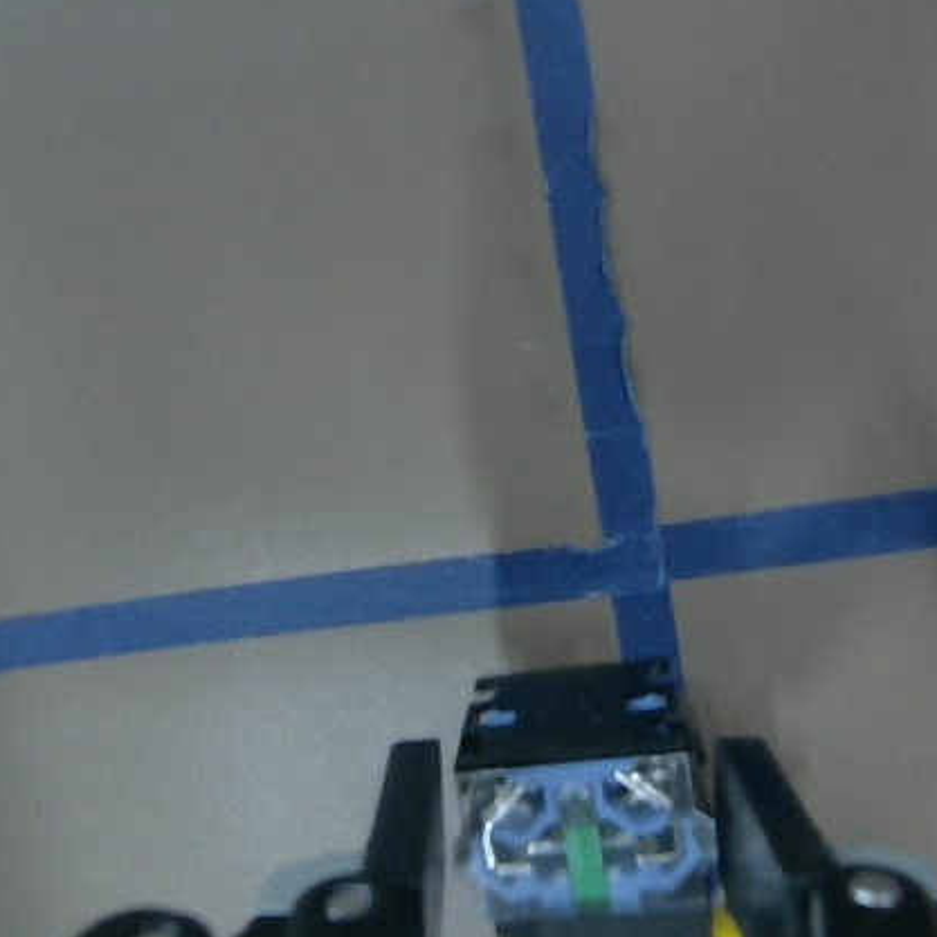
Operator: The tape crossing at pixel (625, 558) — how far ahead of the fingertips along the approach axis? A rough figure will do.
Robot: 2 cm
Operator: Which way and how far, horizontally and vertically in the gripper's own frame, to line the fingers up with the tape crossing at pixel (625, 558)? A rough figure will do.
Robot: right 1 cm / up 3 cm
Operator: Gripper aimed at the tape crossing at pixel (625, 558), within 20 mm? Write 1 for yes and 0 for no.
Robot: 0
